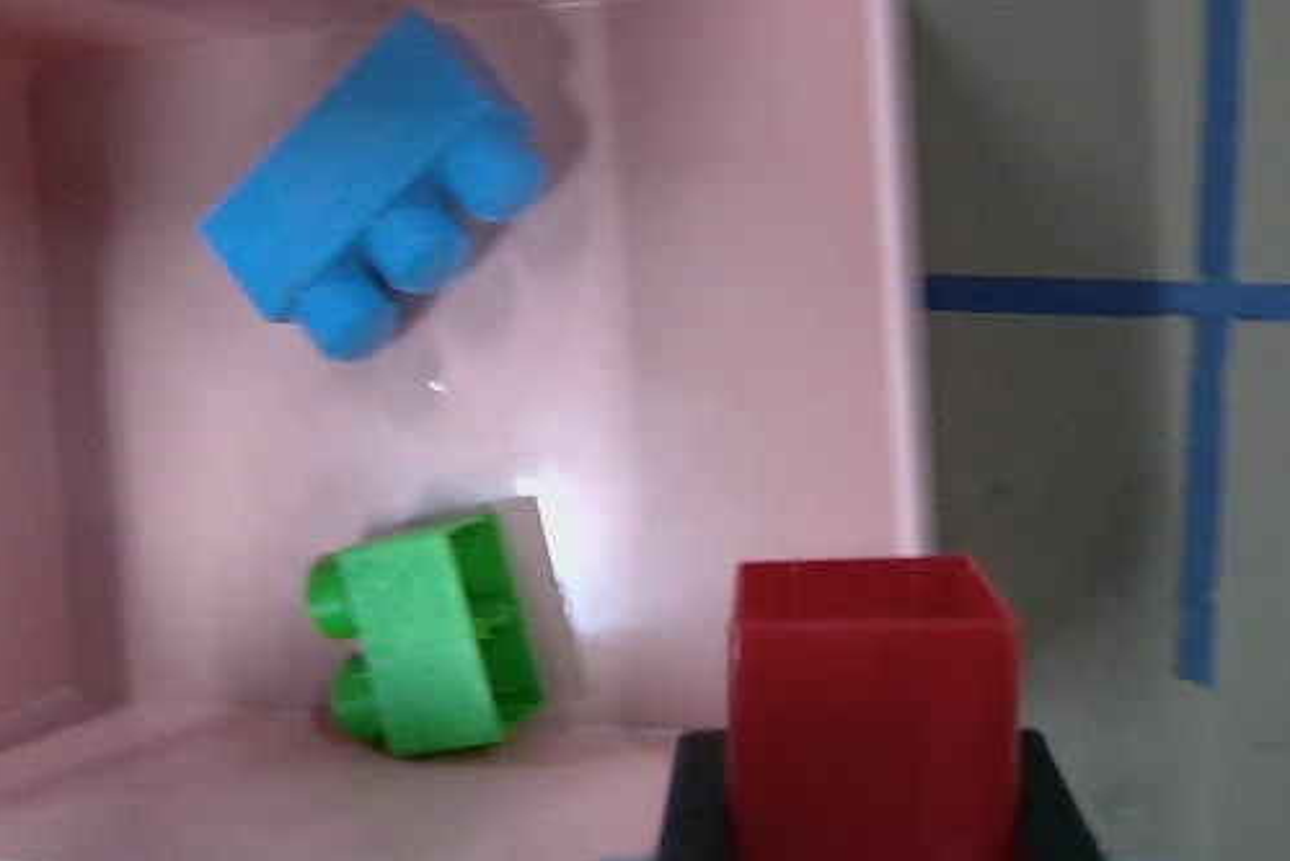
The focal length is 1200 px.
Q: Does the width of the green block exceed 13 cm? (yes/no)
A: No
